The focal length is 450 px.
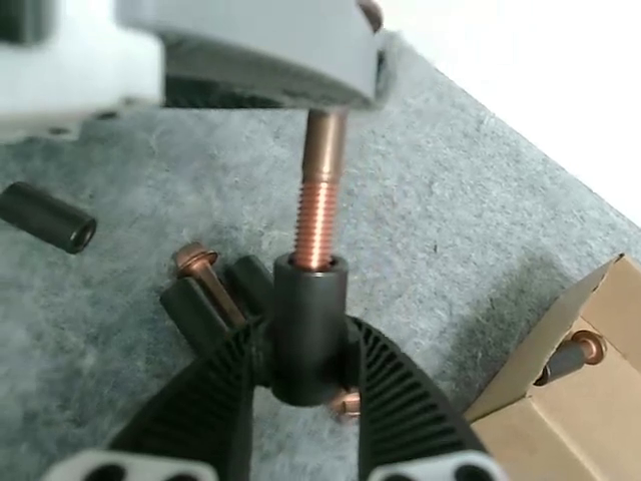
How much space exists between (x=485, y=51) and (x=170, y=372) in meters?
0.377

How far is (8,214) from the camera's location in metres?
0.182

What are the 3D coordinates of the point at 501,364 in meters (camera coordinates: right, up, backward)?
(0.091, -0.066, -0.244)

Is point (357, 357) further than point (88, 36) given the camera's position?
Yes

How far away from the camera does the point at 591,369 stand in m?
0.267

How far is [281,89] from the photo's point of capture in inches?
3.09

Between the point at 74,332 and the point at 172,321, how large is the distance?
3.5 centimetres

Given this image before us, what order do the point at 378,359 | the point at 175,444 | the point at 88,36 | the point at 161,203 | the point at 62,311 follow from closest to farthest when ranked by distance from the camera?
1. the point at 88,36
2. the point at 175,444
3. the point at 378,359
4. the point at 62,311
5. the point at 161,203

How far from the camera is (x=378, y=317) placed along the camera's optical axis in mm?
231

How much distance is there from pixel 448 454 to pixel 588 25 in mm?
393

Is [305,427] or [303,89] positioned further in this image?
[305,427]

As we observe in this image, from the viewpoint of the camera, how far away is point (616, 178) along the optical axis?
399 mm

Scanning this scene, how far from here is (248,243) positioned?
0.227 metres

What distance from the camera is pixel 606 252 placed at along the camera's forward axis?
1.168 ft

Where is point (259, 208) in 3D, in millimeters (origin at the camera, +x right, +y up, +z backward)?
(-39, 17, -244)

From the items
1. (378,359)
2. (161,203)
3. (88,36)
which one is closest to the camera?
(88,36)

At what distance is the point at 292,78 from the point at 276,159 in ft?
0.660

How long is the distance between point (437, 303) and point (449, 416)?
168 mm

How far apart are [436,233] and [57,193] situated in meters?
0.208

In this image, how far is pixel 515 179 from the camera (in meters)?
0.368

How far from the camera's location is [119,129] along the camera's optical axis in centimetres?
23.8

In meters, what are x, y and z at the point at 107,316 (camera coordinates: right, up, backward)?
(-0.089, -0.030, -0.180)
